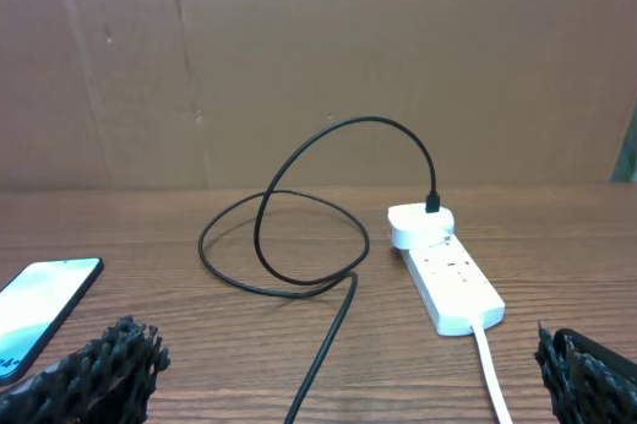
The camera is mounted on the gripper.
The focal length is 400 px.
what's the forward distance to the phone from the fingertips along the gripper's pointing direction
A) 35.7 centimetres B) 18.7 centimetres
B
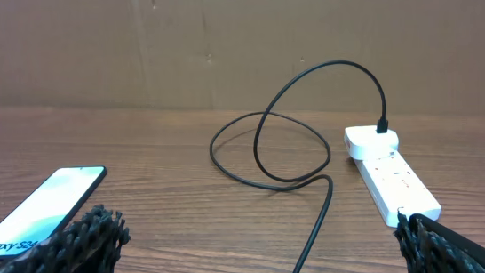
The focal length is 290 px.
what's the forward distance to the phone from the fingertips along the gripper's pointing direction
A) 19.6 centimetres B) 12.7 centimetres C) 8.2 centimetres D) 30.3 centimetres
A
